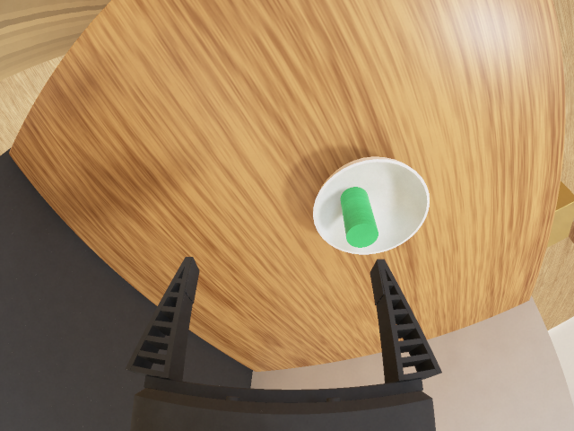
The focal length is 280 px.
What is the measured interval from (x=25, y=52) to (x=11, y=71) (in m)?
0.055

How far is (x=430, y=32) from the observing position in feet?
0.686

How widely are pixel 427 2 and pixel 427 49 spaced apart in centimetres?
5.1

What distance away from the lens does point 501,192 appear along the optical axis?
0.318m

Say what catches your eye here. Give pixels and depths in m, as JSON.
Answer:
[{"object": "bowl", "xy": [387, 199], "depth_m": 0.337}, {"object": "cylinder", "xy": [358, 217], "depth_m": 0.284}]

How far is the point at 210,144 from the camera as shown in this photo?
1.008 ft

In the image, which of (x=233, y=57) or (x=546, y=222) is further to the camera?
(x=546, y=222)

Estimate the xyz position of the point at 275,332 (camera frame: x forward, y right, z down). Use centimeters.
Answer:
(58.3, -2.5, 26.1)

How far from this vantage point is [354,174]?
0.317 m

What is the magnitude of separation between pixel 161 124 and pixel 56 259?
1.129 ft

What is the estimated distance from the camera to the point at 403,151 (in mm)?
298

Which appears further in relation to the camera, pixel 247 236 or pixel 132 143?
pixel 247 236

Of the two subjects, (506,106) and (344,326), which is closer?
(506,106)

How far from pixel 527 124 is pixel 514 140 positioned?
31 millimetres

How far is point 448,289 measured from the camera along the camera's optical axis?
0.462 m

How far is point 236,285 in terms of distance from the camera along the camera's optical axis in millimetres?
477

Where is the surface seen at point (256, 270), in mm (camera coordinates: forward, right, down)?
(445, -49, 90)

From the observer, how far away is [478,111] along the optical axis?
0.254 m
